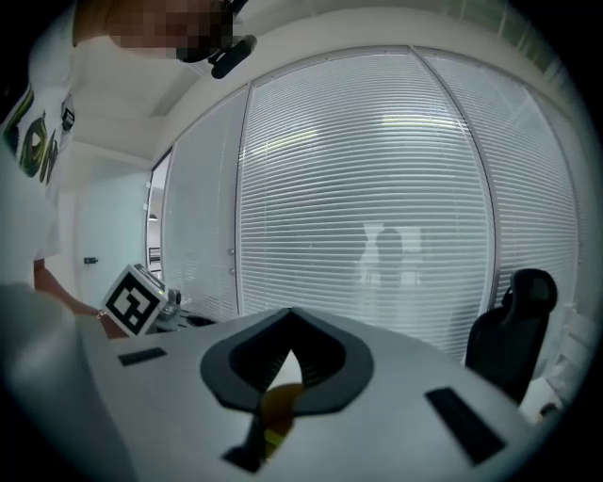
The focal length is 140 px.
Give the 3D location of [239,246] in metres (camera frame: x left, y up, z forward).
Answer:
(0.291, -0.035, 0.663)

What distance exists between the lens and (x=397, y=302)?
416mm

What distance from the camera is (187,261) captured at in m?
0.859

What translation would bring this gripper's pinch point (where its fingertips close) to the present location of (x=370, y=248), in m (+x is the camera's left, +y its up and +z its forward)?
(-0.250, 0.022, 0.348)

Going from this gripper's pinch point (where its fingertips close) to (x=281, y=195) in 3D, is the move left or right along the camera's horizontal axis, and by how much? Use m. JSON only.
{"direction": "left", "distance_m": 0.070}

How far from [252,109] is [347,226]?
2.962 ft

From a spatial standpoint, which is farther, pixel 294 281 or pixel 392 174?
pixel 294 281

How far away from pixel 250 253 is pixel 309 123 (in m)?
0.658

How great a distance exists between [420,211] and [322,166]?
39.2 cm

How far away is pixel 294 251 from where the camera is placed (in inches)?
21.97

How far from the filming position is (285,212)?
0.576m

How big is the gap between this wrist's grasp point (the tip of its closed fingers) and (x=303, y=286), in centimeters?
45.6

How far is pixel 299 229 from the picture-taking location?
0.552 metres

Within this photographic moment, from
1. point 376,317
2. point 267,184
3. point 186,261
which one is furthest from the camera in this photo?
point 186,261

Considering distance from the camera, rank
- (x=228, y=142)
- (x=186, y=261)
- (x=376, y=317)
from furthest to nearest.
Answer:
1. (x=186, y=261)
2. (x=228, y=142)
3. (x=376, y=317)

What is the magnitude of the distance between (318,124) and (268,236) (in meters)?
0.545

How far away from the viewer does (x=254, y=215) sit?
0.633 metres

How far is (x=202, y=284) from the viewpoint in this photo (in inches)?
31.17

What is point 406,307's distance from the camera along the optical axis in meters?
0.402

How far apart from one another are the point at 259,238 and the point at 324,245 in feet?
0.954

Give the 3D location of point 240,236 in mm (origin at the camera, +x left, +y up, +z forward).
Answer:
(286, 11, 663)

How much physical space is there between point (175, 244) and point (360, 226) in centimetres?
131.1

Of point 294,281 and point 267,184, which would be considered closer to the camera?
point 294,281

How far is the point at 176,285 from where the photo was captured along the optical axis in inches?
37.46

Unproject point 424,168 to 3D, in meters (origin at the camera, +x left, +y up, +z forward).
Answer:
(-0.441, 0.251, 0.376)

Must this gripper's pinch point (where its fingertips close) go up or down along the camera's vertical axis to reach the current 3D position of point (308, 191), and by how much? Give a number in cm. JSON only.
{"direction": "up", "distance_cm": 23.9}

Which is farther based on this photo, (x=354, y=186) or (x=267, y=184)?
(x=267, y=184)
